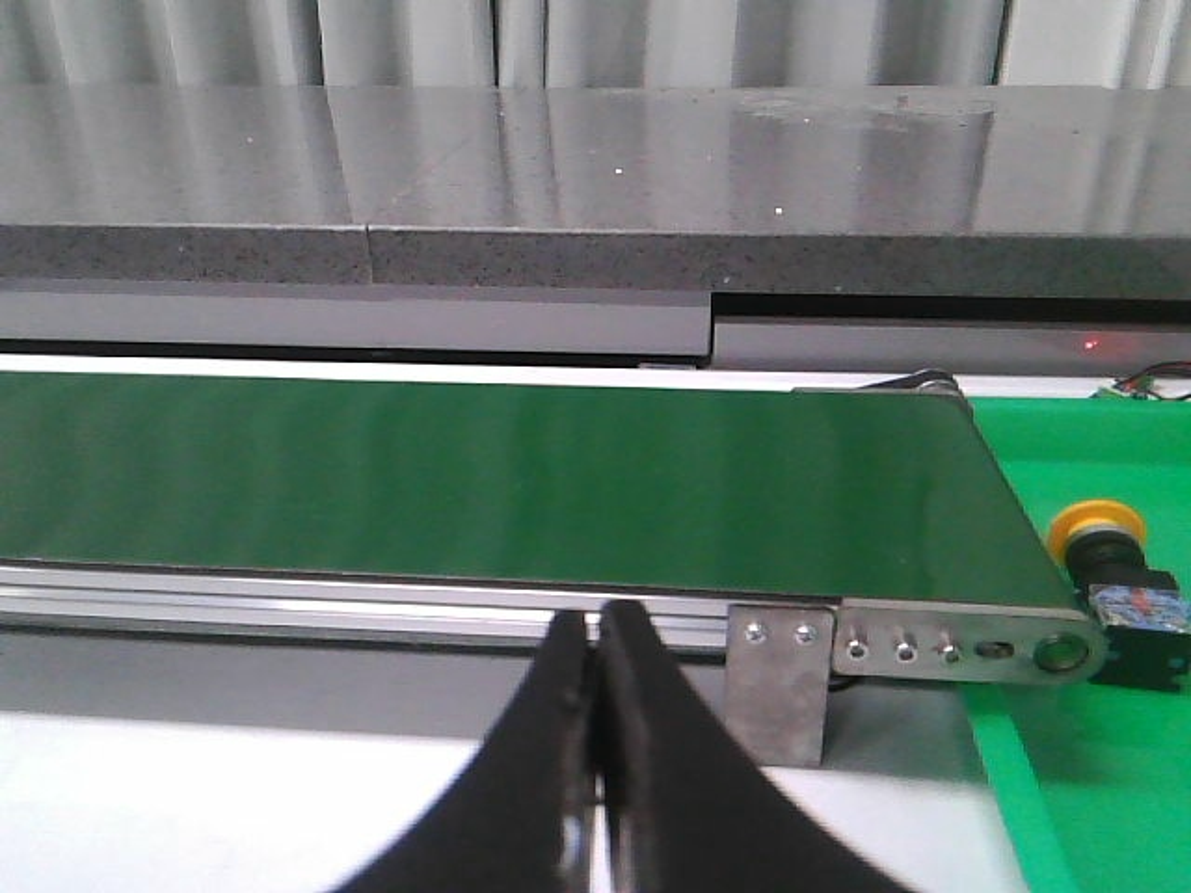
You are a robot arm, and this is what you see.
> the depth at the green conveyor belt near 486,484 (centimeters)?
Approximately 35.3 centimeters.
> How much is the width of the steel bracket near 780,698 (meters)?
Around 0.033 meters, I'd say.
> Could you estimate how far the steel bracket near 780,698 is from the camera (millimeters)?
It's 306 millimeters away.
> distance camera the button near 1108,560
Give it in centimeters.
I'd estimate 36.8 centimeters.
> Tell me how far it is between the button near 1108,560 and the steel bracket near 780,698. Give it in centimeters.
Approximately 16.0 centimeters.
